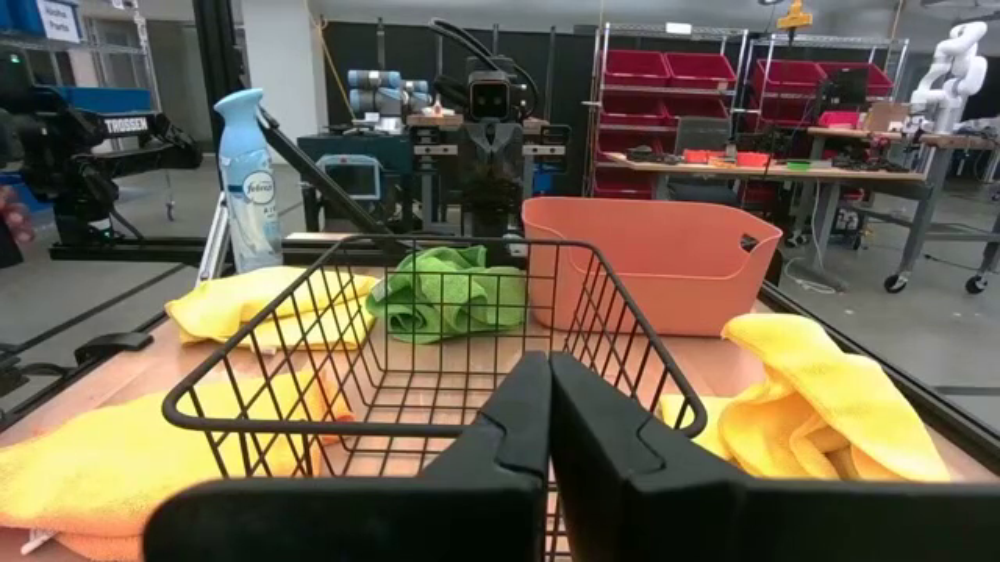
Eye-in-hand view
Which way the basket located at (692,288) moves to reach the yellow towel located at (88,476), left or right in the image: left.
the depth move for the yellow towel located at (88,476) to reach the basket located at (692,288), relative to the camera, is farther
The vertical direction in the image that takes the gripper away from the yellow towel located at (88,476) is up.
Toward the yellow towel located at (88,476), the basket located at (692,288) must move in the image in this vertical direction: down.
